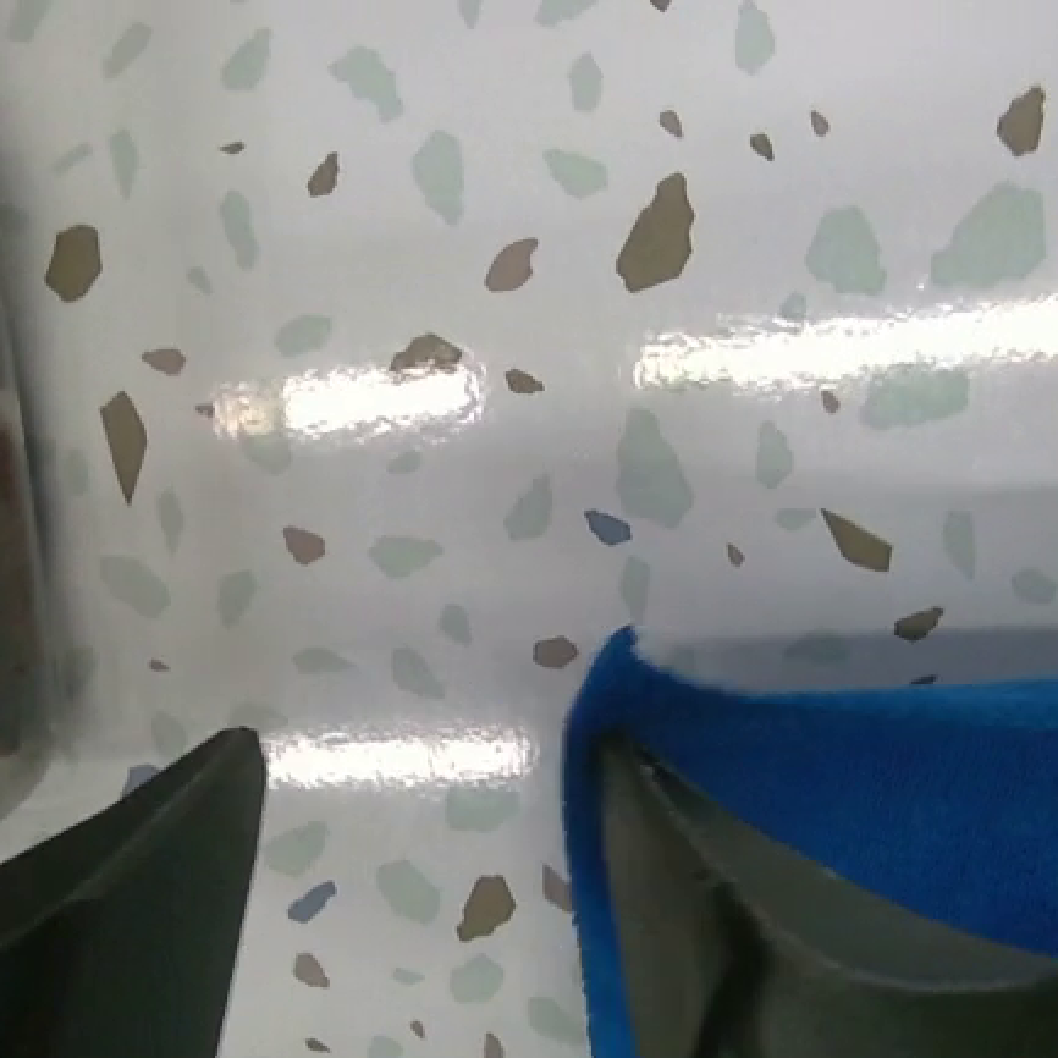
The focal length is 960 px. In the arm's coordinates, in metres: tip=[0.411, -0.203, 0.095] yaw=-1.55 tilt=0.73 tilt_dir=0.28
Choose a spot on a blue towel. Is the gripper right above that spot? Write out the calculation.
Blue towel: at (1047, 817)
Spot straight below the gripper: (517, 653)
Gap right in the image: about 0.114 m
Gap up in the image: about -0.028 m
Image right, in the arm's axes = (cos(yaw), sin(yaw)) = (cos(-1.55), sin(-1.55)) = (0.021, -1.000)
Image up, in the arm's axes = (-sin(yaw), cos(yaw)) = (1.000, 0.021)
Move = gap right * image right + gap up * image up = 0.114 * (0.021, -1.000) + (-0.028) * (1.000, 0.021) = (-0.026, -0.115) m
Target = tip + move = (0.411, -0.203) + (-0.026, -0.115) = (0.385, -0.318) m
Length of the move = sqrt((-0.026)^2 + (-0.115)^2) = 0.118 m
Lined up (within 0.02 m)? 0.118 >= 0.02, so no
